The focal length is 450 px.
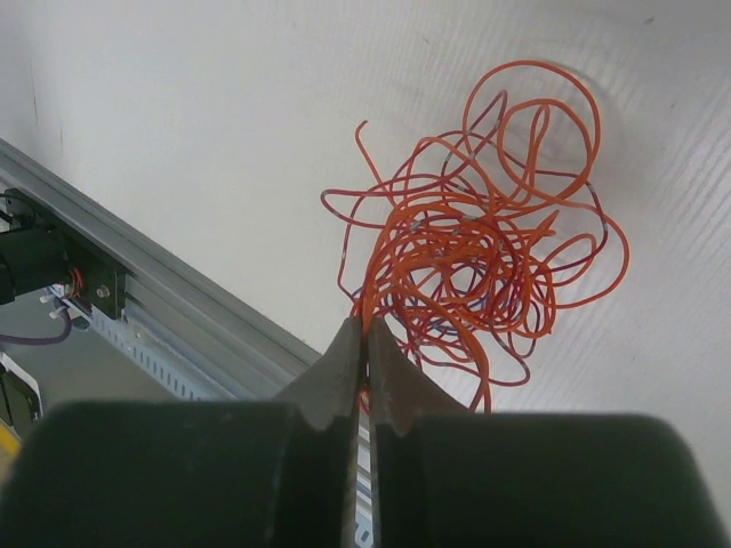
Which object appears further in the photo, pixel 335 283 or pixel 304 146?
pixel 335 283

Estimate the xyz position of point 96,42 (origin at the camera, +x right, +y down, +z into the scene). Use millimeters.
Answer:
(-221, -184, 357)

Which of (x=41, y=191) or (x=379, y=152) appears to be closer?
(x=379, y=152)

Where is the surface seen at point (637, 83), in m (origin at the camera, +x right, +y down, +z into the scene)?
(0.121, -0.084, 0.200)

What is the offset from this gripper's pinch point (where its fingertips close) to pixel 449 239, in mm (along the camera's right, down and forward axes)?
(33, -30, 27)

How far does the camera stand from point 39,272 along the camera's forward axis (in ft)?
1.462

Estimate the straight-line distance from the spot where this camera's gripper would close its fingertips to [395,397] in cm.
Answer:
6.9

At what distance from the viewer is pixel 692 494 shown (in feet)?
0.098

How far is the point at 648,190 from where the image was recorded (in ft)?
0.691

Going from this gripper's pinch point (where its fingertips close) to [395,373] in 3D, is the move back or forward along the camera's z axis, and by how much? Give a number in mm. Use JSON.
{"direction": "back", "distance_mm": 55}

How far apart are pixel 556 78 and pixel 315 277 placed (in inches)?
7.71

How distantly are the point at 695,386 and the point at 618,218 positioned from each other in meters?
0.100

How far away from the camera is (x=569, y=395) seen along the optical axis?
0.870ft

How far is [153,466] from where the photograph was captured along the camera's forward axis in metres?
0.031

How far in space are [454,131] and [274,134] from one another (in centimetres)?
12.6

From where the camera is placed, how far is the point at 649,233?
0.711ft

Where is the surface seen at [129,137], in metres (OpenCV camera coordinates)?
(-0.203, -0.113, 0.375)

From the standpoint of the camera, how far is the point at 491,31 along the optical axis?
221 millimetres

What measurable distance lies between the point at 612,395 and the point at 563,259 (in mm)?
87

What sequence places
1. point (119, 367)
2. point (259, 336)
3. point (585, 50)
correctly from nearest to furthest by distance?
point (585, 50) < point (259, 336) < point (119, 367)

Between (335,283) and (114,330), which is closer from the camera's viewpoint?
(335,283)

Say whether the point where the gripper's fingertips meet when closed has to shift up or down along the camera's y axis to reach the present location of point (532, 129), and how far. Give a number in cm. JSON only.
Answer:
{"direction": "up", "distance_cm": 8.9}

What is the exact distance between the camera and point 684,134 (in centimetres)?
19.7

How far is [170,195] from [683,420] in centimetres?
39.2

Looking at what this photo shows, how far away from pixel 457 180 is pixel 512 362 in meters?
0.117

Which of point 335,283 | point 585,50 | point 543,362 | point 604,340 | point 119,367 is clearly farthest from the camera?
point 119,367

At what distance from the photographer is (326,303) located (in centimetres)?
32.8
